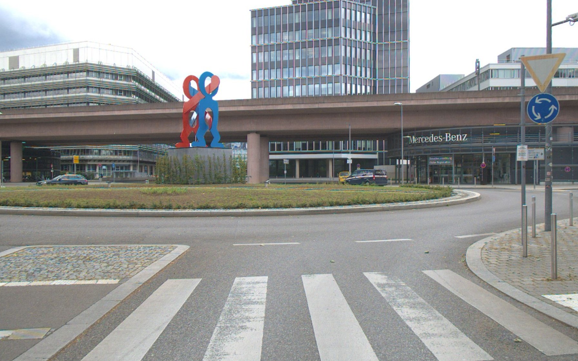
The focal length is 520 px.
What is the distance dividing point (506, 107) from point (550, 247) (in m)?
66.5

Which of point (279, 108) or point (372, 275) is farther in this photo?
point (279, 108)

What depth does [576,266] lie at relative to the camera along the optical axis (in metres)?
8.24

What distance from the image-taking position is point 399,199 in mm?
23797

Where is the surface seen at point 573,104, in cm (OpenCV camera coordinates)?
(3754, -953, 6833)

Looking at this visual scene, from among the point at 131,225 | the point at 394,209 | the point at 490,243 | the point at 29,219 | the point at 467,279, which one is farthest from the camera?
the point at 394,209

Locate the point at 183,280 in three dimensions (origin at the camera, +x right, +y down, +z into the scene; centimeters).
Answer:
(-152, 137, 748)

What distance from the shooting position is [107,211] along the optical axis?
58.8 feet

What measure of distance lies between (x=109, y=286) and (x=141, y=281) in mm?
476

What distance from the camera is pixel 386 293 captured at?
6.66 metres

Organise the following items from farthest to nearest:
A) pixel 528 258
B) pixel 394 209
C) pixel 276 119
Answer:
1. pixel 276 119
2. pixel 394 209
3. pixel 528 258

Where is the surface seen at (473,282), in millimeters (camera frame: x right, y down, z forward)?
(2623, 1376, 7397)

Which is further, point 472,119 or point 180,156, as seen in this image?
point 472,119

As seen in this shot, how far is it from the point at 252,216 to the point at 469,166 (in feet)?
195

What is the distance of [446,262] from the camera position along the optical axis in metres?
9.22

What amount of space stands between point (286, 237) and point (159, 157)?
81.5 ft

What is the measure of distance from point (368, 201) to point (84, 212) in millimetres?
11529

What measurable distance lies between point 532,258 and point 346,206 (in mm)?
12283

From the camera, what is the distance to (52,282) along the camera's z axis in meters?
7.01

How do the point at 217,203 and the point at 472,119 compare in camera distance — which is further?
the point at 472,119

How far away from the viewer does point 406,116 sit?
2915 inches

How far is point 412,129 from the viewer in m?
76.0

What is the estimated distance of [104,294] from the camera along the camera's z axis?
6418 millimetres
